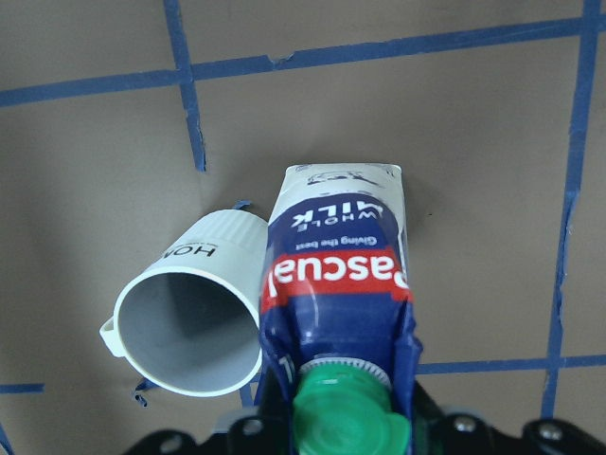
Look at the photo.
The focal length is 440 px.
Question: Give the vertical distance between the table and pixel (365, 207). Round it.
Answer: 11 centimetres

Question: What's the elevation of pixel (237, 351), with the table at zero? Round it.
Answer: 6 centimetres

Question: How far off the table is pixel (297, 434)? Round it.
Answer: 19 centimetres

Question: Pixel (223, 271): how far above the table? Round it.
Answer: 9 centimetres

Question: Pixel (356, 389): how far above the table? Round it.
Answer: 19 centimetres

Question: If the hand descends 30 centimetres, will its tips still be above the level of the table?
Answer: Nope

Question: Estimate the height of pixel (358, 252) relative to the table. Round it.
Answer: 15 centimetres

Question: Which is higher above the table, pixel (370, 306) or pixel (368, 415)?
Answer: Pixel (368, 415)

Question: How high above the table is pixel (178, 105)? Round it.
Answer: 0 centimetres

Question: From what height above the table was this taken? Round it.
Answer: 29 centimetres

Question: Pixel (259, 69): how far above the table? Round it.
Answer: 0 centimetres

